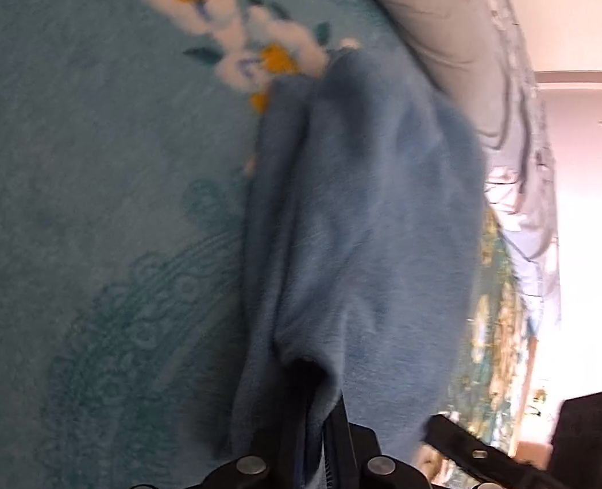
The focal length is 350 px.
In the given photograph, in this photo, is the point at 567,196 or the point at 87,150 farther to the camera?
the point at 567,196

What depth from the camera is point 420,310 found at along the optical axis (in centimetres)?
18.0

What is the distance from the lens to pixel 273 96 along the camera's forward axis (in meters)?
0.169

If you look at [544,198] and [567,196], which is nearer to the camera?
[544,198]

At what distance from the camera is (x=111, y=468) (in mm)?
101

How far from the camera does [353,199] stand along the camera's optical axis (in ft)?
0.479

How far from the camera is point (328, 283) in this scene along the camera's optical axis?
14.1cm

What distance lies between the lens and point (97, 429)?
3.97 inches

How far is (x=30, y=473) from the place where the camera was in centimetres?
7.7

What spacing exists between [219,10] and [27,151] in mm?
114

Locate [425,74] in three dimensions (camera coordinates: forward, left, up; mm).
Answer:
(290, -114, 164)

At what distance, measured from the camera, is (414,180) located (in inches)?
6.84

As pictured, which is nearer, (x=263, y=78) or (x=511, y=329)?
(x=263, y=78)

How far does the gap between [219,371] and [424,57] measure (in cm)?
30.1

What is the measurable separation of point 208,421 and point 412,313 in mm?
114

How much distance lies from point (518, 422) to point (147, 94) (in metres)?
1.058

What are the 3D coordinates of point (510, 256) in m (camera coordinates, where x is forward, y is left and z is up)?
(0.526, -0.358, -0.009)

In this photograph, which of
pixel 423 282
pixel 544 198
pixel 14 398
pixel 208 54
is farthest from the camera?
pixel 544 198

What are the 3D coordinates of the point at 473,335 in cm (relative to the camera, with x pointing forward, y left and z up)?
(36.8, -20.3, -10.1)

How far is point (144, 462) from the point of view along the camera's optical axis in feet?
0.364

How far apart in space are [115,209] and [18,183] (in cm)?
3.9

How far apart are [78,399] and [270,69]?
0.174 meters

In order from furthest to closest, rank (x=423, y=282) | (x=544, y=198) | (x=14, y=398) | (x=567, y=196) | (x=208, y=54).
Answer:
(x=567, y=196) > (x=544, y=198) > (x=423, y=282) > (x=208, y=54) > (x=14, y=398)
